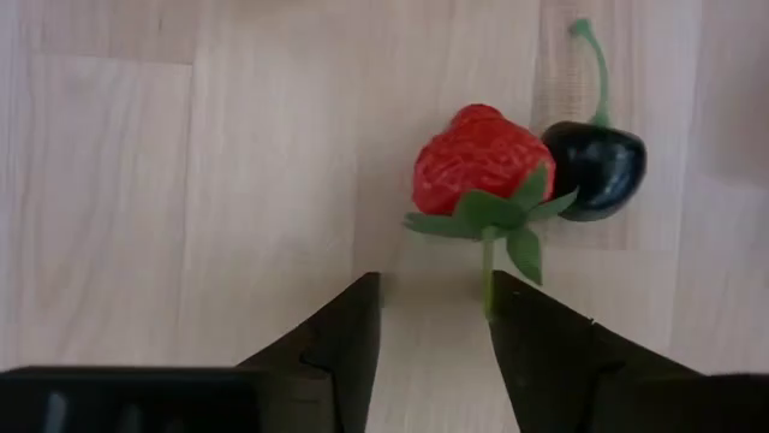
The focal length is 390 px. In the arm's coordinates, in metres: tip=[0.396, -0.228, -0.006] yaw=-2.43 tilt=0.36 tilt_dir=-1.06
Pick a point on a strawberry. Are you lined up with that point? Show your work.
Strawberry: at (477, 161)
Where the gripper would land: (424, 288)
Offset right in the picture ≈ 0.008 m
Offset up in the picture ≈ 0.032 m
Picture right, in the arm's axes = (cos(yaw), sin(yaw)) = (cos(-2.43), sin(-2.43)) = (-0.757, -0.653)
Picture up, in the arm's axes = (-sin(yaw), cos(yaw)) = (0.653, -0.757)
Move = offset right · picture right + offset up · picture up = 0.008 · (-0.757, -0.653) + 0.032 · (0.653, -0.757) = (0.015, -0.029) m
New position = tip + move = (0.396, -0.228) + (0.015, -0.029) = (0.411, -0.257) m
Length of the move = √(0.015² + (-0.029)²) = 0.033 m
Lined up (within 0.02 m)? 0.033 ≥ 0.02, so no
